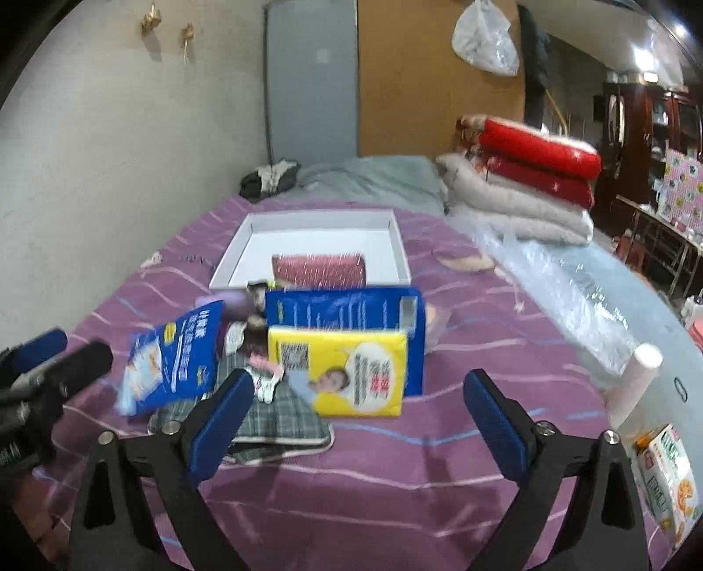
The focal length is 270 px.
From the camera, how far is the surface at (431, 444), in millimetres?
172 millimetres
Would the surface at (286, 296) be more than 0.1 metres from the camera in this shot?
yes
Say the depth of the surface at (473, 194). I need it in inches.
28.5 inches
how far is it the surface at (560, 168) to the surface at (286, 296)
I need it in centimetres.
87.2 centimetres
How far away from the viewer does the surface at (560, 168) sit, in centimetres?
58.7 centimetres
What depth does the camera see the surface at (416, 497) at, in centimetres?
13.6 centimetres
